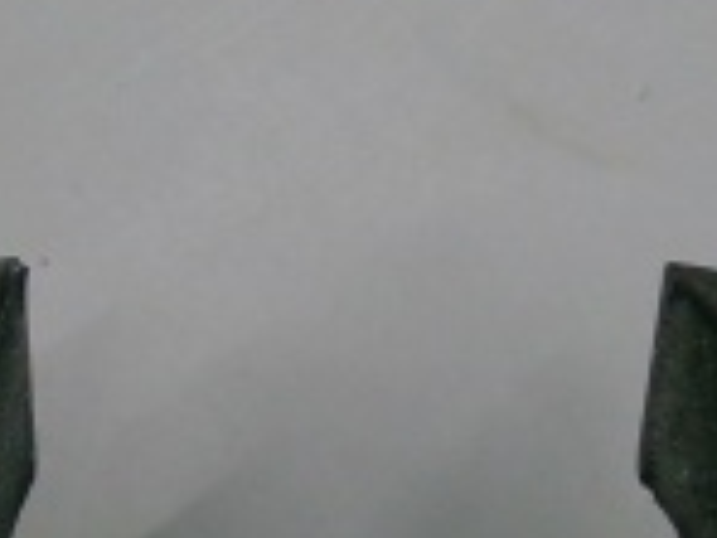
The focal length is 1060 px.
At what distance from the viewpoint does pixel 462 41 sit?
17.4 cm

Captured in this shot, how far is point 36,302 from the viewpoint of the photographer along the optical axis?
13.7cm

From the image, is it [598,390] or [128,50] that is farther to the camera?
[128,50]

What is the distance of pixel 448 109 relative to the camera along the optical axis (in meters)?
0.16

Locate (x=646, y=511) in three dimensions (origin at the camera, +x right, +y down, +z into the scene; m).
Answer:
(0.033, 0.028, 0.125)

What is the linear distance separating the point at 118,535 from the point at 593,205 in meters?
0.08

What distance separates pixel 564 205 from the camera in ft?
0.50

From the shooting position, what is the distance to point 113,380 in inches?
5.13

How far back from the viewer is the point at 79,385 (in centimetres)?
12.9

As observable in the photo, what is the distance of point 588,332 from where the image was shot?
5.50 inches

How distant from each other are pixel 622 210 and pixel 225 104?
61 mm

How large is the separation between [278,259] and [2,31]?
6.7cm

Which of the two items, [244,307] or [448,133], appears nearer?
[244,307]

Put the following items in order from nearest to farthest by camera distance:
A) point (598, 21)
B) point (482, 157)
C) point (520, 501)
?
point (520, 501) < point (482, 157) < point (598, 21)

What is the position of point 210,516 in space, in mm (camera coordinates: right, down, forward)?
(-17, 28, 120)

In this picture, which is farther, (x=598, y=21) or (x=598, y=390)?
(x=598, y=21)

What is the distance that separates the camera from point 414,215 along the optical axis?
0.492 feet

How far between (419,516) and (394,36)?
84 mm

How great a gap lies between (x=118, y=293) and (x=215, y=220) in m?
0.02

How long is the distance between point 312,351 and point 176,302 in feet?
0.06

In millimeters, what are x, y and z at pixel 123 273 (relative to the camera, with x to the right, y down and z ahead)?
(-32, 1, 140)

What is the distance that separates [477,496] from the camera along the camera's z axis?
12.4 centimetres

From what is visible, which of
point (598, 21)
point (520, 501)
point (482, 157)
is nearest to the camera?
point (520, 501)
